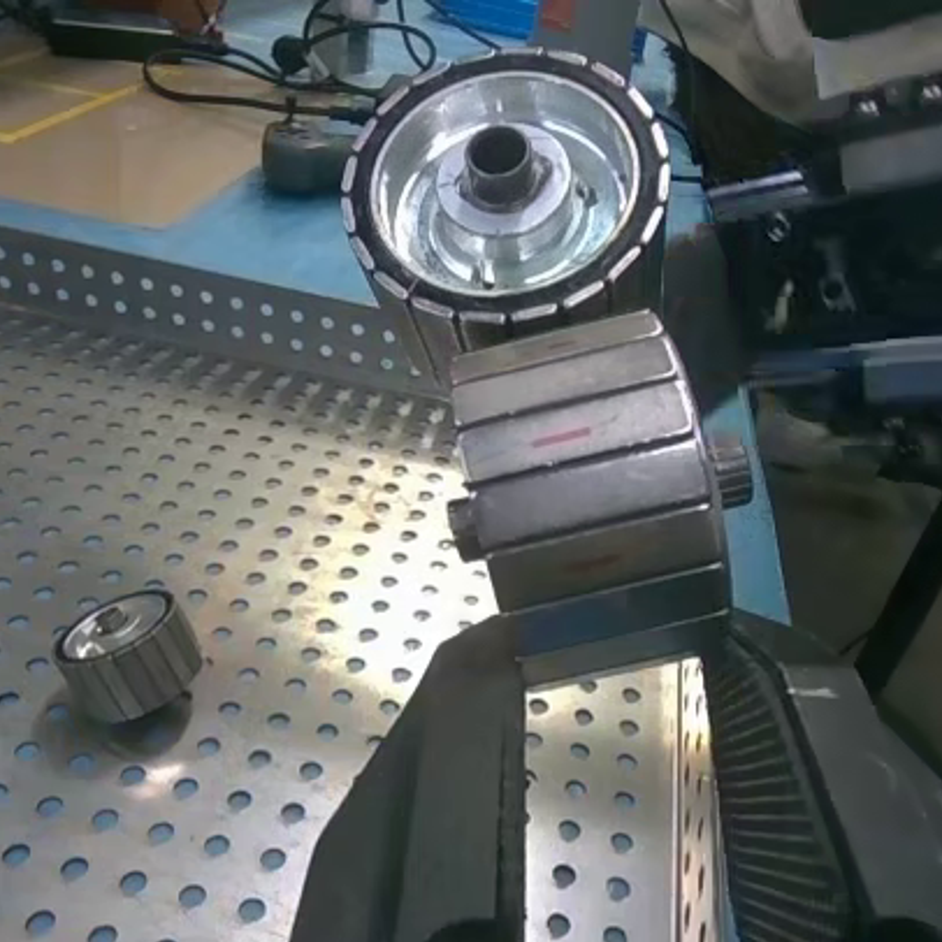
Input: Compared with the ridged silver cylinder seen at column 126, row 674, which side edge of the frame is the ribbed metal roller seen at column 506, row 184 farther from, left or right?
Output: left
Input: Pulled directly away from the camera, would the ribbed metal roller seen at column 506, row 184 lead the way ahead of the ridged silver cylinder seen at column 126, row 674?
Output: no
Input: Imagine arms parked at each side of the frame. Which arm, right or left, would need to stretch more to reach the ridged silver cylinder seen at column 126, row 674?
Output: right
